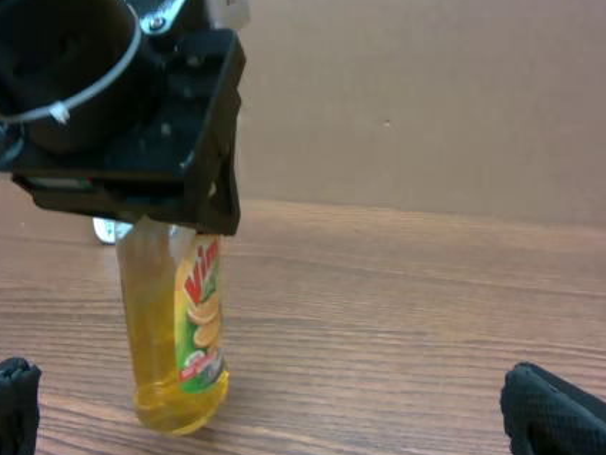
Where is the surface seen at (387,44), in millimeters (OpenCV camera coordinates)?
(99, -215, 542)

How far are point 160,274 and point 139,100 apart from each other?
0.299 feet

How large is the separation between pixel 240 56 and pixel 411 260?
38.1 centimetres

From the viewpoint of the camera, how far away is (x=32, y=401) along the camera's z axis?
3.60 inches

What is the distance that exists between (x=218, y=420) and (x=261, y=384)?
43mm

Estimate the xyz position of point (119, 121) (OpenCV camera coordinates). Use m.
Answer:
(-0.061, -0.035, 0.149)

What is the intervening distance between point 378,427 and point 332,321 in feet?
0.369

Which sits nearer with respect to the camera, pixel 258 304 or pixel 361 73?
pixel 258 304

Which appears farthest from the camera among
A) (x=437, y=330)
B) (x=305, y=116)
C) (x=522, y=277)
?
(x=305, y=116)

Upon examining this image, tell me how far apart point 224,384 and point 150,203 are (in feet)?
0.458

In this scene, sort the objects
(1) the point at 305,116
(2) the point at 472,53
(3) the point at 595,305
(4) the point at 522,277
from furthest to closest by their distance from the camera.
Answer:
1. (1) the point at 305,116
2. (2) the point at 472,53
3. (4) the point at 522,277
4. (3) the point at 595,305

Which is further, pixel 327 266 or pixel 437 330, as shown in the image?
pixel 327 266

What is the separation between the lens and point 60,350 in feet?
1.197

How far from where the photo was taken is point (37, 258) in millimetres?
490

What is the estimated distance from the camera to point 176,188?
0.527 feet

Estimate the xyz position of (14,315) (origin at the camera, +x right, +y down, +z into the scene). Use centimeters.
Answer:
(-25.7, 7.9, 40.1)

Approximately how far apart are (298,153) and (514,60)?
0.277 metres

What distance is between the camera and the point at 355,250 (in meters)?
0.527

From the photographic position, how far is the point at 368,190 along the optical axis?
2.055ft

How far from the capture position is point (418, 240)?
553 millimetres

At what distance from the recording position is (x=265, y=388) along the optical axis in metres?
0.339

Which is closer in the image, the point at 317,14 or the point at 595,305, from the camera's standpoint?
the point at 595,305

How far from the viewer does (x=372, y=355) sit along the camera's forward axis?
0.374 metres
